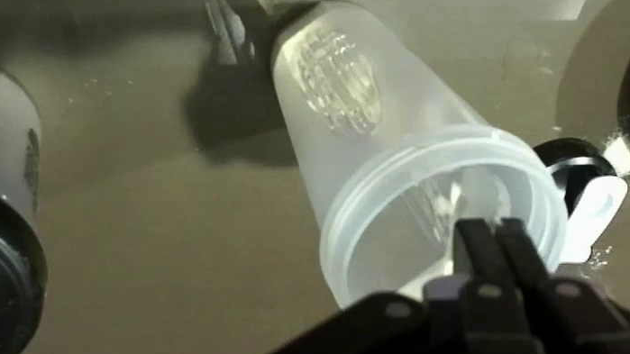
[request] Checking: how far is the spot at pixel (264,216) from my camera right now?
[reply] Approximately 43.4 cm.
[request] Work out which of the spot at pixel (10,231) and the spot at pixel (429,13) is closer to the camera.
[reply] The closer one is the spot at pixel (10,231).
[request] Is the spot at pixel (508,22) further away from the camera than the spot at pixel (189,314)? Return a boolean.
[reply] False
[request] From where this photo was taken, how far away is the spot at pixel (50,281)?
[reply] The depth is 42.3 cm.
